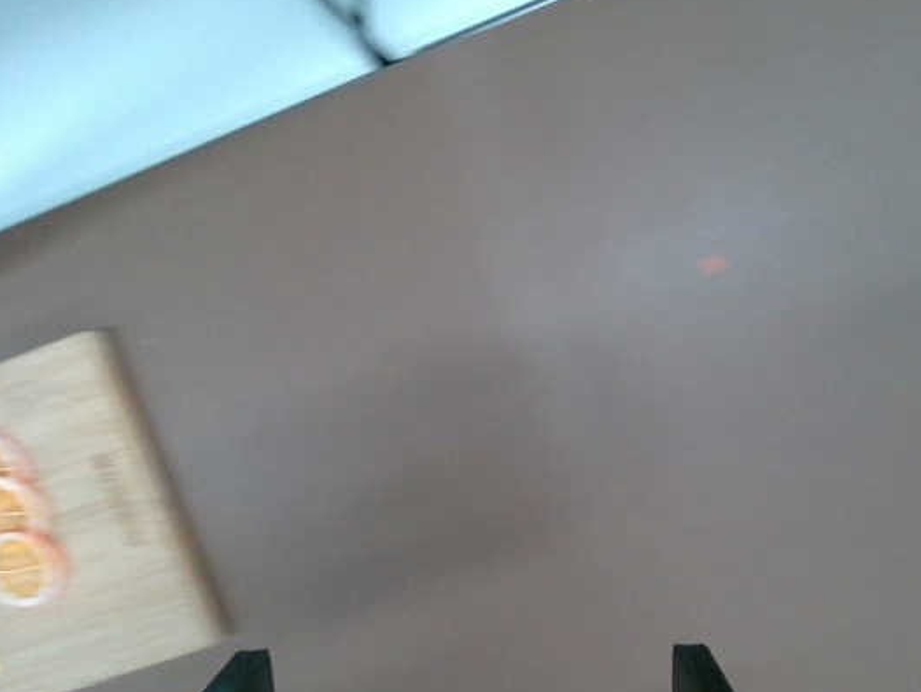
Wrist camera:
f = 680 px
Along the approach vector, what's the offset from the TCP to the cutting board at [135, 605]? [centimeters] 31.7 cm
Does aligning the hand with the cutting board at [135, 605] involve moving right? no
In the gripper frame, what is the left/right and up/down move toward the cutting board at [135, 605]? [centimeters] left by 26.6 cm; down by 11.9 cm
